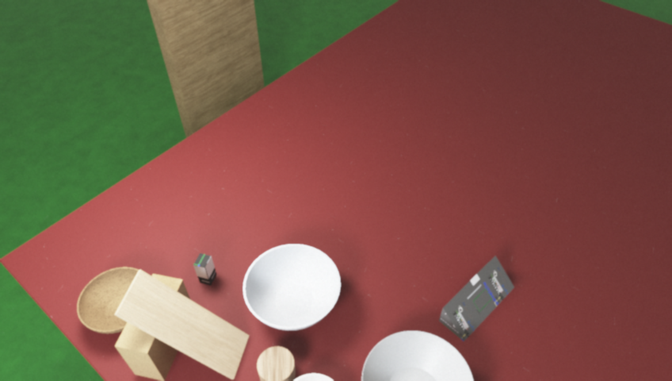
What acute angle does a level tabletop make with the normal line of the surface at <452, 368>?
42°
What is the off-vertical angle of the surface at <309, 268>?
41°
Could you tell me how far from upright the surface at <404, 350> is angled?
43°
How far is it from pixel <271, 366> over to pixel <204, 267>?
22.1 centimeters
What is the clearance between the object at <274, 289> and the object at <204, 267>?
7.6 centimeters
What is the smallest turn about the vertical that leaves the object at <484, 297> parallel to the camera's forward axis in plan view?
46°
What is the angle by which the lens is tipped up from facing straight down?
42°
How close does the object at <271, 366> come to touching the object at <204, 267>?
18.9 centimeters
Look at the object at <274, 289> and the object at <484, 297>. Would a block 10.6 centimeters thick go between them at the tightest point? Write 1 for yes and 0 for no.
1
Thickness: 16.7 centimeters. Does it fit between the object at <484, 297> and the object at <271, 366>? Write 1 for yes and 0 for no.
1
